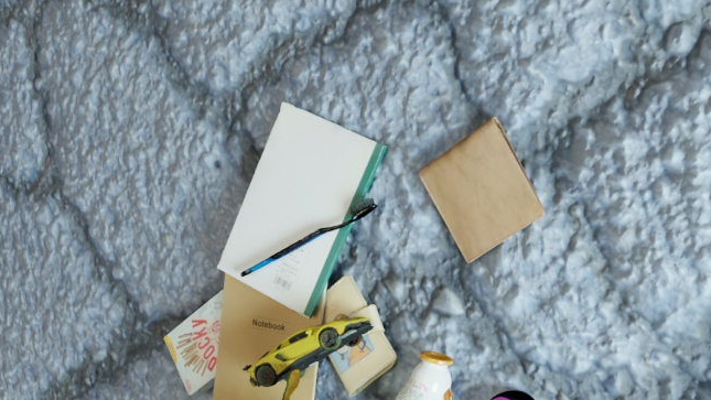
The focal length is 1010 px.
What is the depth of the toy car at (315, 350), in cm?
109.7
